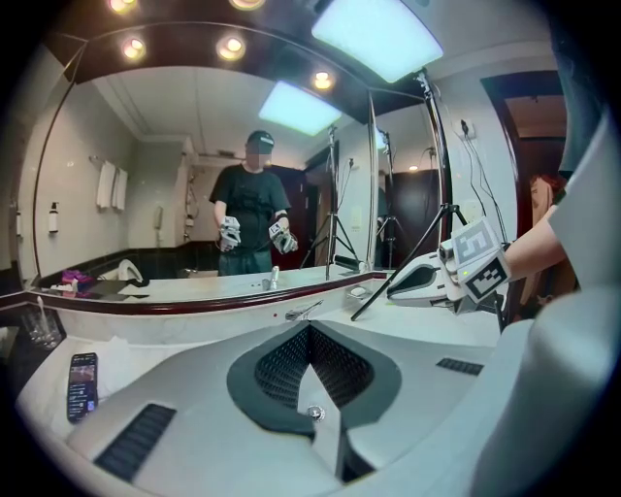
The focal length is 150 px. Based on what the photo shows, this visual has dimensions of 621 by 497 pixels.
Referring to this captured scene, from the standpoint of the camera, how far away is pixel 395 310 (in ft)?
1.748

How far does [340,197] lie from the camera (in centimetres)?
121.4

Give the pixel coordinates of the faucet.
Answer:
(302, 312)

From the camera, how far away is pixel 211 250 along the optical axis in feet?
6.440

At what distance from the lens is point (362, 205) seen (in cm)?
103.8

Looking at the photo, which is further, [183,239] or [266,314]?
[183,239]

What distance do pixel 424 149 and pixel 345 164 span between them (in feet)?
2.058

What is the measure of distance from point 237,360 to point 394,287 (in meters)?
0.276

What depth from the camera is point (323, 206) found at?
2047 mm

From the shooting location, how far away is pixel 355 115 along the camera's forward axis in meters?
0.864

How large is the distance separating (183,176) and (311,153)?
1.760m

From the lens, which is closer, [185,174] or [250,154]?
[250,154]

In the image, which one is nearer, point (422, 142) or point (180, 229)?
point (422, 142)

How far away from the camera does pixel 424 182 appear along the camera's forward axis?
769 millimetres

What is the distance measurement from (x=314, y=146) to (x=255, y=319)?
2.144 metres

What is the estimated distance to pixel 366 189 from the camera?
100.3cm

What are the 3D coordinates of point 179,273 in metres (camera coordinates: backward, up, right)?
(-1.426, -0.319, -1.529)

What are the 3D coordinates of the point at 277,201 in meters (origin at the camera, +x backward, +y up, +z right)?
(-1.044, 0.336, -0.222)
